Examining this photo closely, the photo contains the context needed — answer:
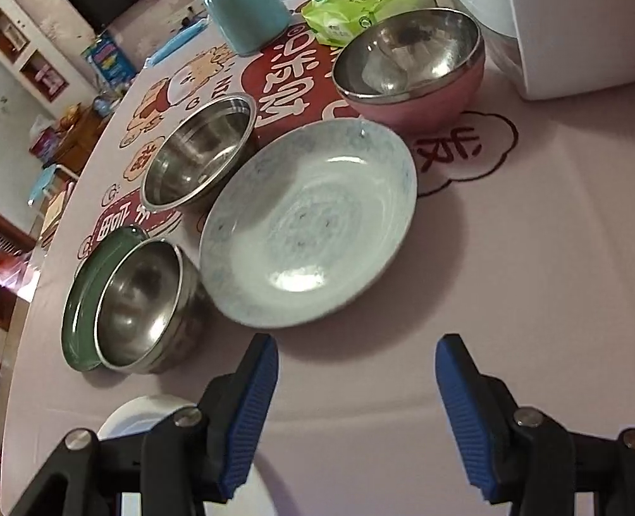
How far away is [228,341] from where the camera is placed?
27.4 centimetres

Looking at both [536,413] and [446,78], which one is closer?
[536,413]

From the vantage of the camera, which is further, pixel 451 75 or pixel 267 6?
pixel 267 6

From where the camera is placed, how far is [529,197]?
21.5cm

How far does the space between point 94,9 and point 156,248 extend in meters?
2.386

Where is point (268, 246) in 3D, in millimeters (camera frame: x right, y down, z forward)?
(-38, -8, 299)

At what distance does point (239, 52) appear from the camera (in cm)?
52.8

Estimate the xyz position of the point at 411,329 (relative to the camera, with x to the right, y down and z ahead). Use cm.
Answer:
(5.3, 4.1, 21.4)

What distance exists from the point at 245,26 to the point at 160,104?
0.711 ft

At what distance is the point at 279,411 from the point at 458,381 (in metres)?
0.162

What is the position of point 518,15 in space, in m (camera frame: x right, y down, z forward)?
(0.111, -0.138, 0.166)

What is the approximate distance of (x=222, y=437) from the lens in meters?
0.076

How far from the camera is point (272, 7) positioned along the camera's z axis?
0.489 meters

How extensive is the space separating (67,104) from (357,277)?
9.453 feet

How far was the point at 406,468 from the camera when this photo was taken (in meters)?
0.178

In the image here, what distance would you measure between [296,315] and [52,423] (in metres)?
0.356

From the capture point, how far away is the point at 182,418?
80 millimetres

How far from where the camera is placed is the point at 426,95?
0.726 ft

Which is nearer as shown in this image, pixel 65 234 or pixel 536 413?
pixel 536 413

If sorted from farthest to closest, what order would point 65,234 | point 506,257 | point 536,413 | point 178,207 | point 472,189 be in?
point 65,234 → point 178,207 → point 472,189 → point 506,257 → point 536,413

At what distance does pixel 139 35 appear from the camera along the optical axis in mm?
1936

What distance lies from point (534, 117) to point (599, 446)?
9.75 inches

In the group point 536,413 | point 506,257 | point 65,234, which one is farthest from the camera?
point 65,234
